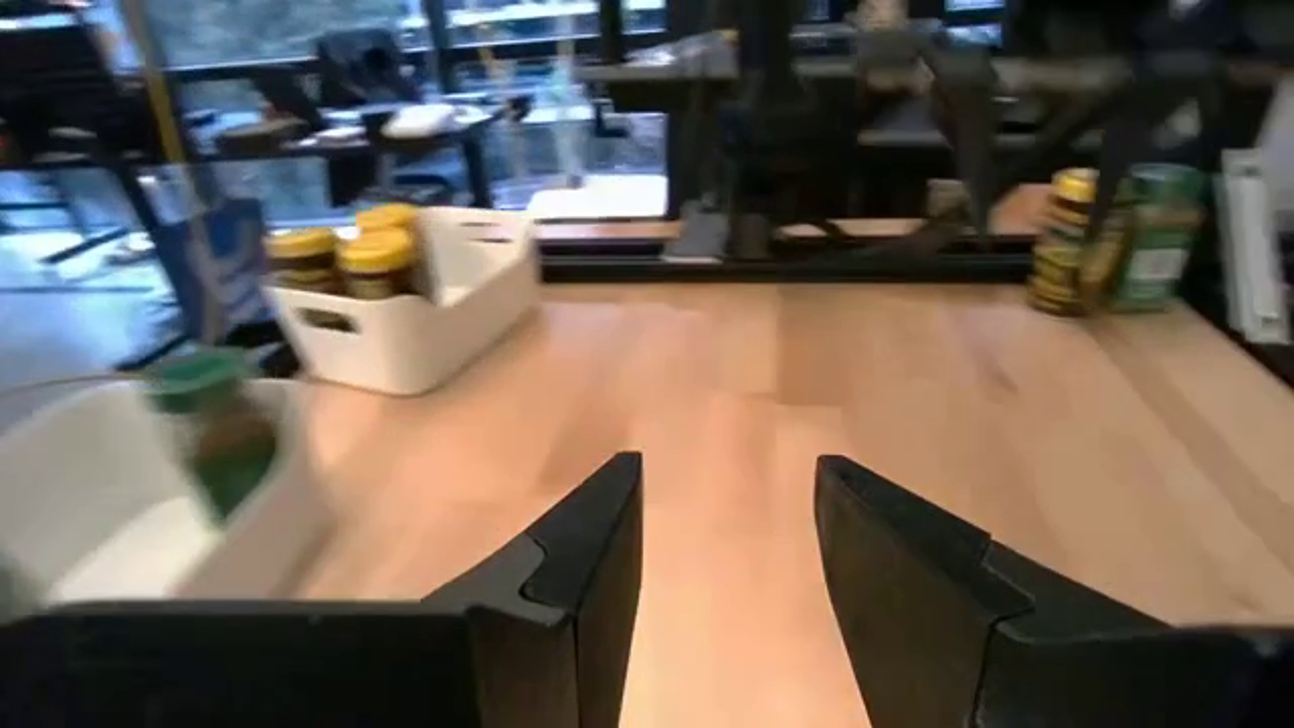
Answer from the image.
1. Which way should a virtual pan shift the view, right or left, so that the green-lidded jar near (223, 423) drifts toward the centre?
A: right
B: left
B: left
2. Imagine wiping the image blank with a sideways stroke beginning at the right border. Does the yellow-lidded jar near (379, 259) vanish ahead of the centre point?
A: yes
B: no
B: no
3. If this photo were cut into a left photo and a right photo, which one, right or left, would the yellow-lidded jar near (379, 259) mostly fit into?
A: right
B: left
B: left
